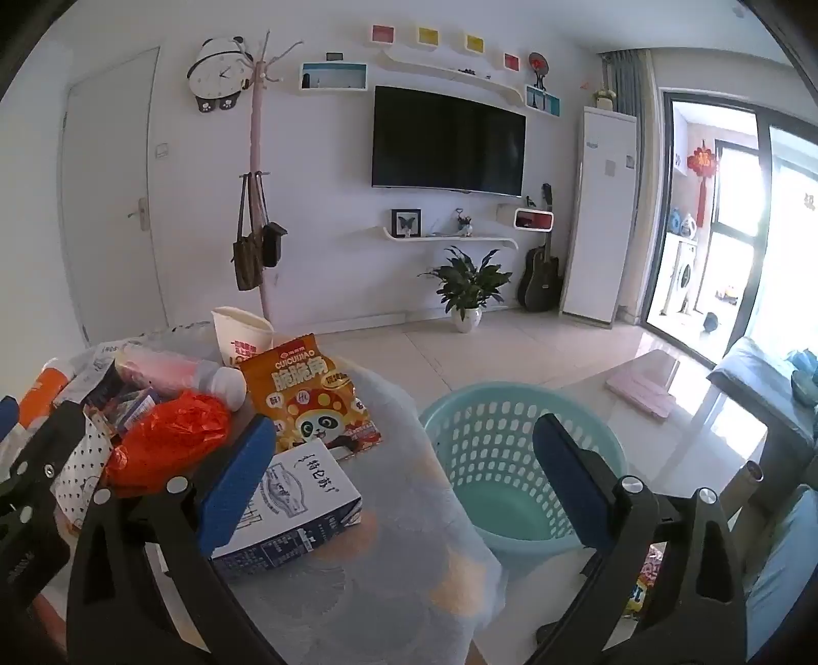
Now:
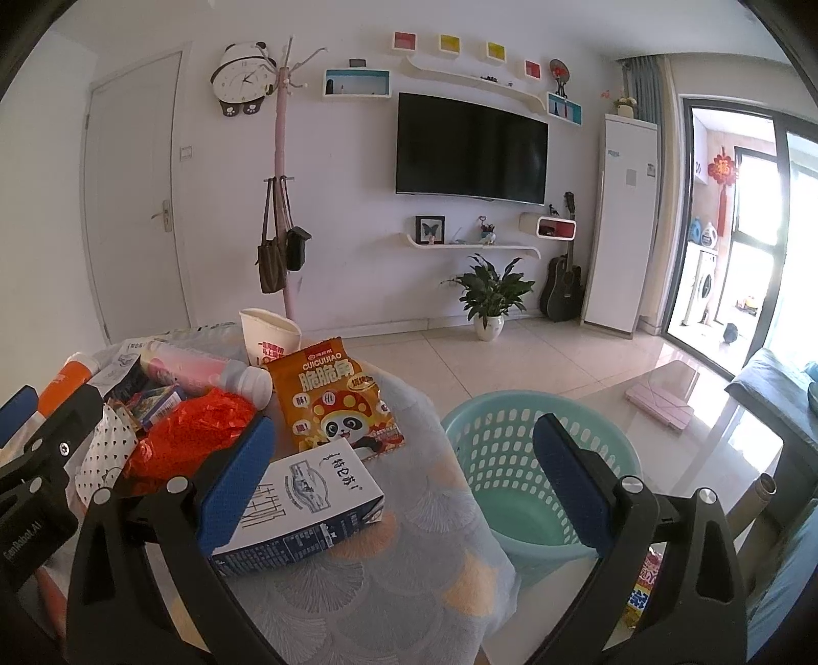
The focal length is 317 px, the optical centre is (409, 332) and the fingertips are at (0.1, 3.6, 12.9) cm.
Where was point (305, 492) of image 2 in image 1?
[281, 496]
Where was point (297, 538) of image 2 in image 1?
[275, 544]
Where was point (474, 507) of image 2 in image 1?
[456, 504]
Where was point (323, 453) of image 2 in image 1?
[298, 455]
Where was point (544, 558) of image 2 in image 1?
[531, 553]
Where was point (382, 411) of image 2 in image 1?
[357, 409]
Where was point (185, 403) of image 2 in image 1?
[158, 407]
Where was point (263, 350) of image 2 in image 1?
[235, 349]
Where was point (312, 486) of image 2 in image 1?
[288, 489]
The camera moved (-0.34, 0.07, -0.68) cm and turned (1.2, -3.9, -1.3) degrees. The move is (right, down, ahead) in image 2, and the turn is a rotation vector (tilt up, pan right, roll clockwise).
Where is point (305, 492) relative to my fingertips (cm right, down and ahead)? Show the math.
Match in image 1: (281, 496)
Lens distortion: too large to triangulate
Depth ≈ 15.0 cm
Right of the camera ≈ -5.6 cm
Down from the camera ≈ 8.7 cm
Offset = (right, down, depth) - fingertips = (-5.6, 8.7, 15.0) - (0.1, 3.6, 12.9) = (-5.7, 5.1, 2.1) cm
Between the fingers? no
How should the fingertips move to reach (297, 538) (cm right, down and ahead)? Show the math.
Match in image 1: (275, 544)
Lens distortion: too large to triangulate
Depth ≈ 13.0 cm
Right of the camera ≈ -5.8 cm
Down from the camera ≈ 10.6 cm
Offset = (right, down, depth) - fingertips = (-5.8, 10.6, 13.0) - (0.1, 3.6, 12.9) = (-5.9, 7.0, 0.1) cm
Between the fingers? no
